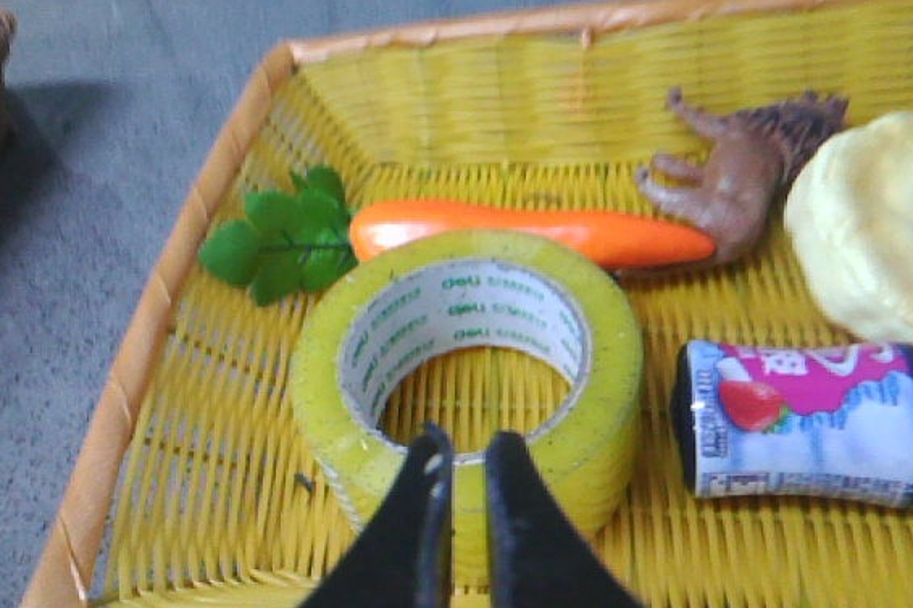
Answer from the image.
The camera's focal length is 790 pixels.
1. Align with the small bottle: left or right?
Right, judging by the image.
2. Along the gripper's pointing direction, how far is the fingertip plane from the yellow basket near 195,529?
Something like 0.108 metres.
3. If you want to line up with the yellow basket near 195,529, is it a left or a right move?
That's left.
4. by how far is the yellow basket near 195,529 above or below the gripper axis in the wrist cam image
I'd say 0.092 metres down.
